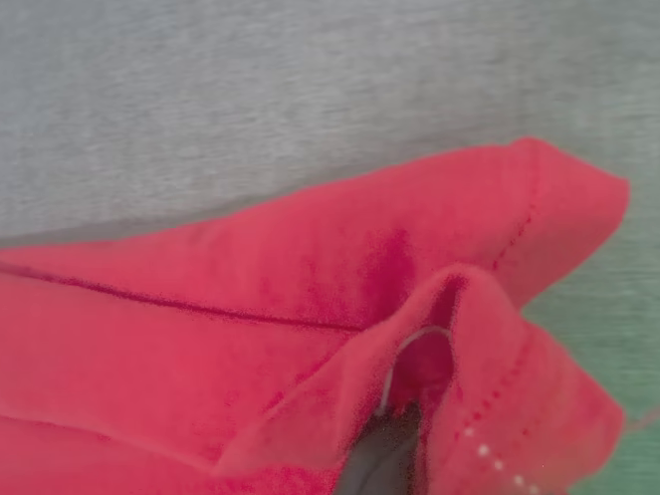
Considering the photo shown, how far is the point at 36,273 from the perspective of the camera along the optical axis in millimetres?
189

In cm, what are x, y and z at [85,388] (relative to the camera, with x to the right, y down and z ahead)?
(-7.4, 4.4, 16.6)

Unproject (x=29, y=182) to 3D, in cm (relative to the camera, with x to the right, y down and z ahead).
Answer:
(-10.6, -2.3, 19.8)

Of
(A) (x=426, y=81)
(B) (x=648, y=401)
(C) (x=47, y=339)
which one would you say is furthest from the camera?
(C) (x=47, y=339)

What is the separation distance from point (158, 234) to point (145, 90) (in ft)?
0.161

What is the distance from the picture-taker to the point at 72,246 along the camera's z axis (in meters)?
0.182

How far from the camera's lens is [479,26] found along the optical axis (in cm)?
12.9

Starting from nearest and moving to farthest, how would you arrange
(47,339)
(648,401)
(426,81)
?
(648,401)
(426,81)
(47,339)

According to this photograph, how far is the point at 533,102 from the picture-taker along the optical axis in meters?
0.121

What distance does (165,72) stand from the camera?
0.571 feet

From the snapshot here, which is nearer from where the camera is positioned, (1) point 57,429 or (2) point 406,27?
(2) point 406,27

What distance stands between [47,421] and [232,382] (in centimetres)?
7.8

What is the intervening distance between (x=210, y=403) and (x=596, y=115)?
12.9 cm

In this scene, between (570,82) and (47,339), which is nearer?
(570,82)

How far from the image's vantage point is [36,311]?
7.06 inches

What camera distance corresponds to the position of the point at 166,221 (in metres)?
0.169

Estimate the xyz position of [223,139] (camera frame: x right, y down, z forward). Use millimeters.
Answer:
(-32, -33, 161)

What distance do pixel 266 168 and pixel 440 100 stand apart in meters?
0.056

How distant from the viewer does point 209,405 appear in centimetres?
14.4

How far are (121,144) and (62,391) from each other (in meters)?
0.081

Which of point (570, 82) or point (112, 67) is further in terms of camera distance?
point (112, 67)

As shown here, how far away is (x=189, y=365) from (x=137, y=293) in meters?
0.032

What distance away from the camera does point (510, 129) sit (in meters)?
0.123
